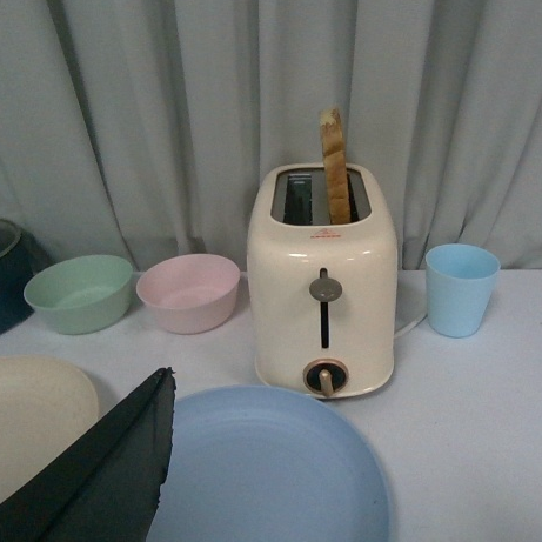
* **distance, fingertips to the light blue plate at column 269, row 464 (centimeters):** 31.2
